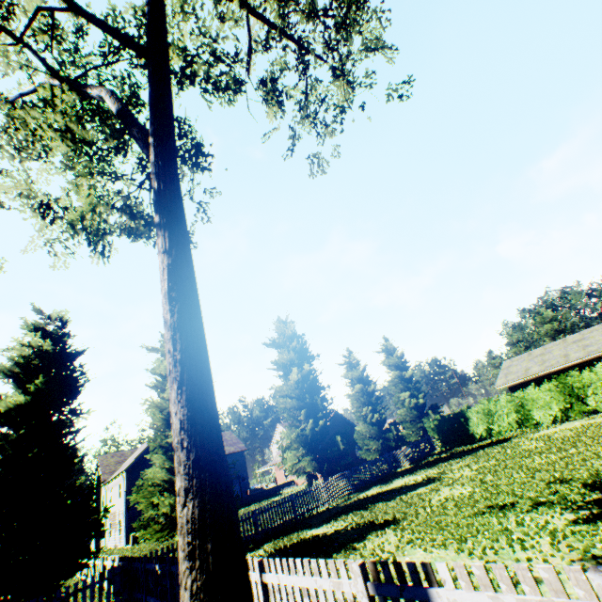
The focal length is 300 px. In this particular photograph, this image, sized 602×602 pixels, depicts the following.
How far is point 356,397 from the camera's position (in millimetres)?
27859

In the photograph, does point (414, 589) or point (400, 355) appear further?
point (400, 355)

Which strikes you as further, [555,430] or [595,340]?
[595,340]

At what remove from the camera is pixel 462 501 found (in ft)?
33.4

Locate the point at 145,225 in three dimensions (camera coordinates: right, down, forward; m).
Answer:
(-3.89, -1.89, 7.52)

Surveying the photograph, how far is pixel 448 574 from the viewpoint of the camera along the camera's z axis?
2955 millimetres

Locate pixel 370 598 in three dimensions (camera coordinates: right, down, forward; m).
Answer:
(0.80, 3.47, 3.50)

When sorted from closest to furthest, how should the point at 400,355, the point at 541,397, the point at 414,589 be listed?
the point at 414,589 < the point at 541,397 < the point at 400,355

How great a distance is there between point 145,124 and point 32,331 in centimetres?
1168

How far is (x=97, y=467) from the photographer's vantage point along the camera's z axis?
4459 centimetres

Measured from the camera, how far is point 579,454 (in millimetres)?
11180

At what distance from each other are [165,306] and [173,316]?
0.88 ft

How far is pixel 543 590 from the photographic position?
15.5 feet

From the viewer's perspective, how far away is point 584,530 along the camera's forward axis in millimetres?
5934

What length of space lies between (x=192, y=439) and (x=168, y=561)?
7.29 meters

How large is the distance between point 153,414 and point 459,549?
605 inches

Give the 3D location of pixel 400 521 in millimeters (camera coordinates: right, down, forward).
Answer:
(3405, 7569, 10328)

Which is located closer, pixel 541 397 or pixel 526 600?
pixel 526 600

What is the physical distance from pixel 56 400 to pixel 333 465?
52.4ft

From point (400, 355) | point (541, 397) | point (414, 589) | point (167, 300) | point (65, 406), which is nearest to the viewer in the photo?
point (414, 589)

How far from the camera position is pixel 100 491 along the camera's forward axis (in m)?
41.9

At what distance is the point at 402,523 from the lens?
9797 mm

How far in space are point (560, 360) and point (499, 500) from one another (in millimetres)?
21136
